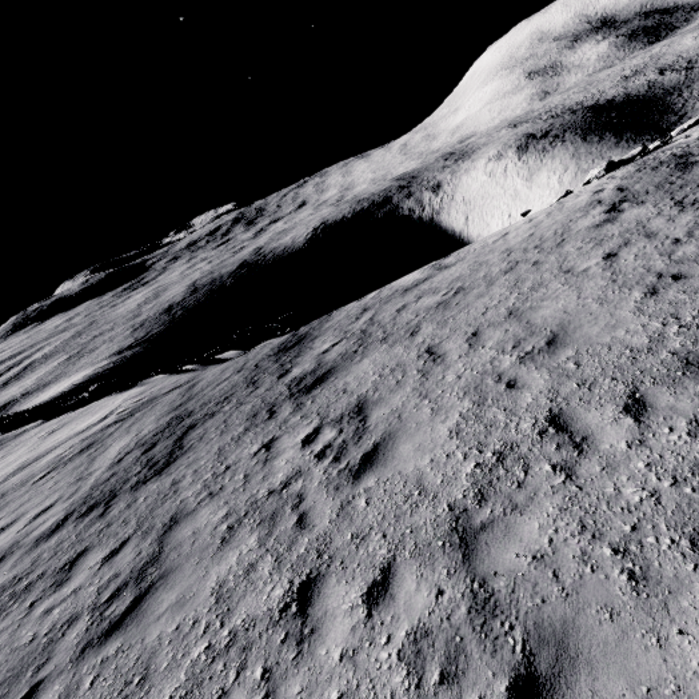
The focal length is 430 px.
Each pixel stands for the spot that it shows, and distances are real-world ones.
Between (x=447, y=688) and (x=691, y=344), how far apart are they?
574cm

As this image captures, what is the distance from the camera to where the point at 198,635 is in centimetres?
581

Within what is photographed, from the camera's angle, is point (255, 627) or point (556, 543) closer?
point (556, 543)

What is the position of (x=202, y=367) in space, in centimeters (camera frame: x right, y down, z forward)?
(-686, 80, 2070)

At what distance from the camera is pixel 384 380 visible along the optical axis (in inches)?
376

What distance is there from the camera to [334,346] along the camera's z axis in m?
13.0

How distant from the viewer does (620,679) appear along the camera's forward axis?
3.38 m

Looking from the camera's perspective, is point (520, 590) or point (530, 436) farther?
point (530, 436)

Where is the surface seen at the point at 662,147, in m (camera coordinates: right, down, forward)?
(14.56, -9.40, 18.43)

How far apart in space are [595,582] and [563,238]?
10907 millimetres

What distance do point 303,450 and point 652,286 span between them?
759 centimetres

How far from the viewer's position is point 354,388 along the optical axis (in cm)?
990

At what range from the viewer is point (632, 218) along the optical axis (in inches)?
448

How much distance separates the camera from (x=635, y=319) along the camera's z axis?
287 inches

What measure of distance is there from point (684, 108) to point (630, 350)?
87.6m

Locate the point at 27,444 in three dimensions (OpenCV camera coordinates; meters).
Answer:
(-13.35, 3.92, 19.03)

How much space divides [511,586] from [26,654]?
24.3 feet

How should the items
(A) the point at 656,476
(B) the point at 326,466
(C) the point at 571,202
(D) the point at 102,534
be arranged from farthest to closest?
(C) the point at 571,202 → (D) the point at 102,534 → (B) the point at 326,466 → (A) the point at 656,476

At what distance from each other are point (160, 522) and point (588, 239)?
12.5 meters

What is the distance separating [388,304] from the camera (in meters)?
14.3

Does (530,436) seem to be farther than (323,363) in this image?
No

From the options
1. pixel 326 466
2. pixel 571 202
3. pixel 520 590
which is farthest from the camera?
pixel 571 202

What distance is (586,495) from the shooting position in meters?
4.86
